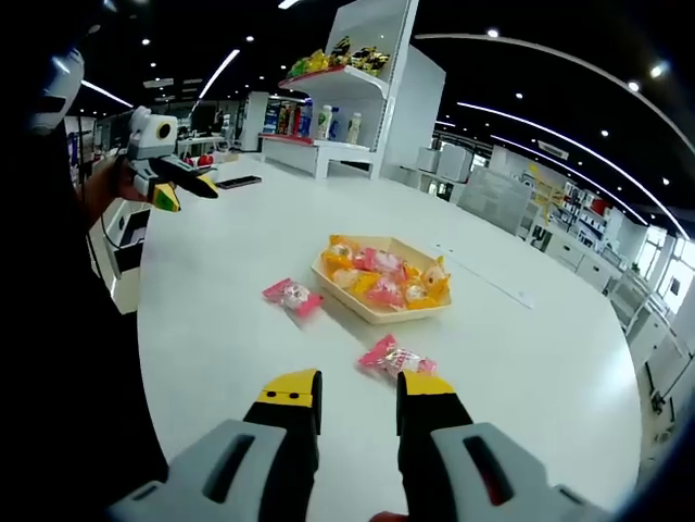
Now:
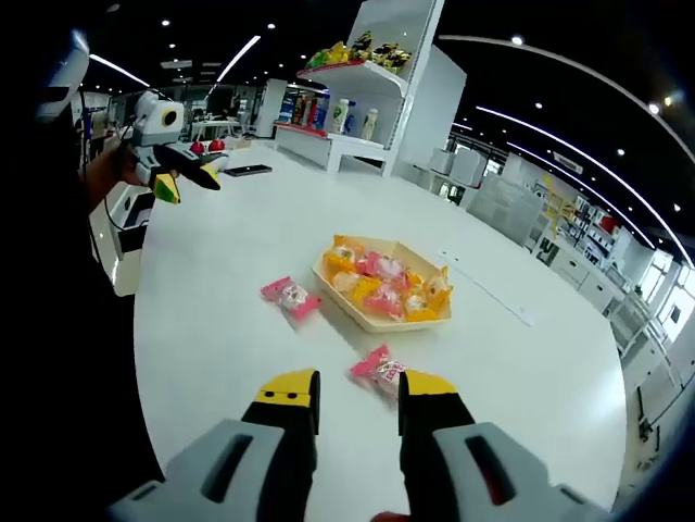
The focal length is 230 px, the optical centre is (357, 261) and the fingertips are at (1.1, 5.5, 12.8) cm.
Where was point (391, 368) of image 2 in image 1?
[399, 355]
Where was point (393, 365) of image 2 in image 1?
[401, 353]
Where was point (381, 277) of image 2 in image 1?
[380, 271]
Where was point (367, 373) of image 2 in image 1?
[376, 362]
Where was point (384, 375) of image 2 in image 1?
[393, 363]
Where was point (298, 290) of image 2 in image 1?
[299, 289]
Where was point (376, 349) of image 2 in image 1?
[382, 339]
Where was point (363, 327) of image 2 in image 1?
[366, 320]
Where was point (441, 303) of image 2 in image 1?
[440, 291]
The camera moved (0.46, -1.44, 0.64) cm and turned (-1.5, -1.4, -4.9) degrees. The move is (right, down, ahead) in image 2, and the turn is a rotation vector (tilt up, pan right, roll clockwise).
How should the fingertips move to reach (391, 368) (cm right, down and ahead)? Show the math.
Same point in image 1: (399, 355)
Lens distortion: too large to triangulate
Depth ≈ 20.7 cm
Right of the camera ≈ 3.3 cm
Down from the camera ≈ 10.5 cm
From the fingertips = (right, down, depth) − fingertips = (3.3, 10.5, 20.7) − (1.1, 5.5, 12.8) = (2.2, 5.0, 7.9) cm
If I closed now, would that point be between the fingertips? no
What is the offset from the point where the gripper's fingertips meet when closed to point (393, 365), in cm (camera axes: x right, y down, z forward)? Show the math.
Same point in image 1: (401, 353)
Lens distortion: too large to triangulate
Depth ≈ 21.1 cm
Right of the camera ≈ 3.6 cm
Down from the camera ≈ 10.4 cm
From the fingertips = (right, down, depth) − fingertips = (3.6, 10.4, 21.1) − (1.1, 5.5, 12.8) = (2.5, 4.9, 8.3) cm
If I closed now, would that point be between the fingertips? no
